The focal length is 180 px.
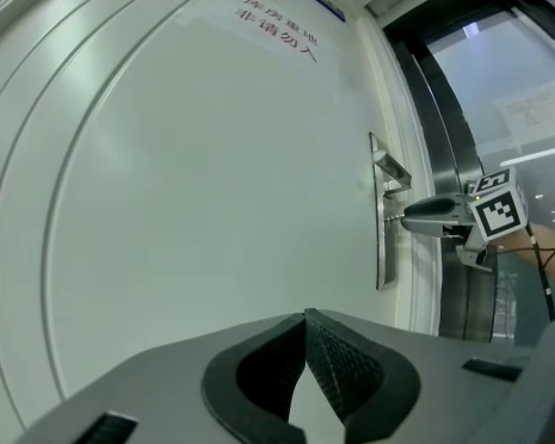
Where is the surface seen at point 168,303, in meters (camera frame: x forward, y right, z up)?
(0.142, -0.098, -0.071)

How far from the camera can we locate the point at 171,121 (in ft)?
0.53

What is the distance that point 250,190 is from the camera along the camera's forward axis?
0.641 ft

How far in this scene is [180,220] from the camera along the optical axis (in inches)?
6.20

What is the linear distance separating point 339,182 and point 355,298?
19.0cm

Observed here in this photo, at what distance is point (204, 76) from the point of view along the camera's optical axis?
0.595 ft

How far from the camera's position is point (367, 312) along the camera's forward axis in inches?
10.40

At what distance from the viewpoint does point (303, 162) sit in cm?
23.8

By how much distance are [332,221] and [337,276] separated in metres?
0.08

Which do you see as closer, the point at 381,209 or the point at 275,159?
the point at 275,159

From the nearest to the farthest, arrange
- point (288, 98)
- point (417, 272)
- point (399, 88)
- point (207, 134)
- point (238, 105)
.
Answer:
point (207, 134)
point (238, 105)
point (288, 98)
point (417, 272)
point (399, 88)

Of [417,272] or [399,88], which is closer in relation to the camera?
[417,272]

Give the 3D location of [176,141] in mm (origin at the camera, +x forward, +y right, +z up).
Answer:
(162, -102, 79)

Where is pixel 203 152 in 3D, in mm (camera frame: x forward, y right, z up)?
(175, -77, 71)

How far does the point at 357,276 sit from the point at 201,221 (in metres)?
0.24

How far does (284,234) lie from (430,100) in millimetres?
915

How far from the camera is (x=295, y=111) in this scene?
0.24 metres

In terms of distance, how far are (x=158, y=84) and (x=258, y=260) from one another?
22.6 centimetres

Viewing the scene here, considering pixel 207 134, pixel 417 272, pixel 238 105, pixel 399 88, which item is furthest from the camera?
pixel 399 88

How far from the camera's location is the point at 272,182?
0.691ft

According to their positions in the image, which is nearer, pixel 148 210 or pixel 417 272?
pixel 148 210

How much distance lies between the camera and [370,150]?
1.112ft

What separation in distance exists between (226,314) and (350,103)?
1.444 ft
